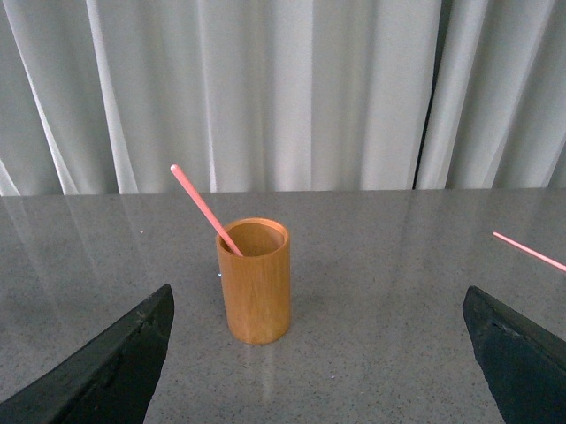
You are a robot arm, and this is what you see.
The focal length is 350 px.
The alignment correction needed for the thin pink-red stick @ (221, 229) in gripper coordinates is 7 cm left and 13 cm down.
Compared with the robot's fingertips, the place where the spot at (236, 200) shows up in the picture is higher.
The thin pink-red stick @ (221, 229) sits 28 cm from the gripper's fingertips.
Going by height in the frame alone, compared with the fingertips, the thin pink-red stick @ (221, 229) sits higher.
